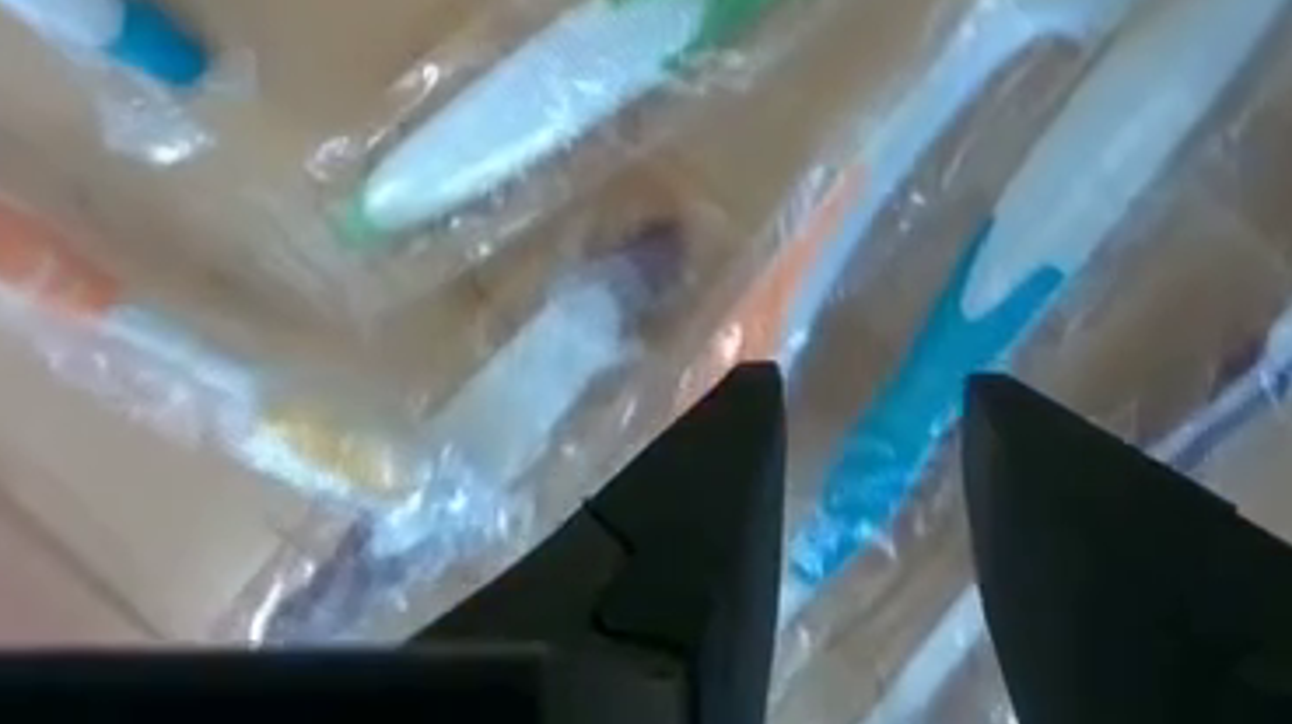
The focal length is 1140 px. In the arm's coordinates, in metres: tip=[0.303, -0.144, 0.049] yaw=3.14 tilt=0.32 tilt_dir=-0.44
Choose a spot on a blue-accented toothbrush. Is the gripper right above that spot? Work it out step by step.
Blue-accented toothbrush: at (1153, 89)
Going straight down, the gripper lands at: (933, 308)
Error right in the image ≈ 0.025 m
Error up in the image ≈ 0.029 m
Image right, in the arm's axes = (cos(yaw), sin(yaw)) = (cos(3.14), sin(3.14)) = (-1.000, 0.002)
Image up, in the arm's axes = (-sin(yaw), cos(yaw)) = (-0.002, -1.000)
Move = error right * image right + error up * image up = 0.025 * (-1.000, 0.002) + 0.029 * (-0.002, -1.000) = (-0.025, -0.029) m
Goal = tip + move = (0.303, -0.144) + (-0.025, -0.029) = (0.278, -0.173) m
Length of the move = sqrt((-0.025)^2 + (-0.029)^2) = 0.038 m
Lined up (within 0.02 m)? 0.038 >= 0.02, so no
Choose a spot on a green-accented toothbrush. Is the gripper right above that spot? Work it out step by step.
Green-accented toothbrush: at (631, 43)
Going straight down, the gripper lands at: (933, 308)
Error right in the image ≈ -0.037 m
Error up in the image ≈ 0.034 m
Image right, in the arm's axes = (cos(yaw), sin(yaw)) = (cos(3.14), sin(3.14)) = (-1.000, 0.002)
Image up, in the arm's axes = (-sin(yaw), cos(yaw)) = (-0.002, -1.000)
Move = error right * image right + error up * image up = -0.037 * (-1.000, 0.002) + 0.034 * (-0.002, -1.000) = (0.037, -0.034) m
Goal = tip + move = (0.303, -0.144) + (0.037, -0.034) = (0.340, -0.178) m
Length of the move = sqrt(0.037^2 + (-0.034)^2) = 0.050 m
Lined up (within 0.02 m)? 0.050 >= 0.02, so no
